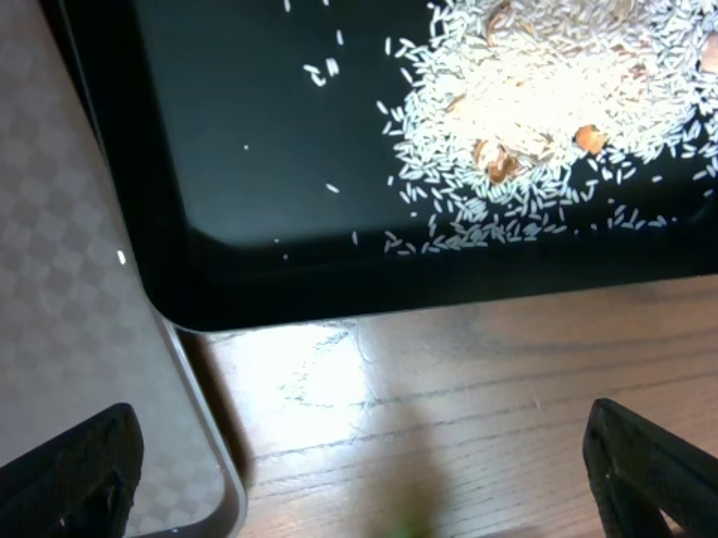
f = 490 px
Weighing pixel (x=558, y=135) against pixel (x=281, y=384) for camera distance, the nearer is pixel (x=558, y=135).
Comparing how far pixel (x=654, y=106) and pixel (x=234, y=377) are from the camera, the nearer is pixel (x=654, y=106).
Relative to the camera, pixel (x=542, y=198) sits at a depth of 22.7 cm.
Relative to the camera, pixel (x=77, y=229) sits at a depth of 22.6 cm.
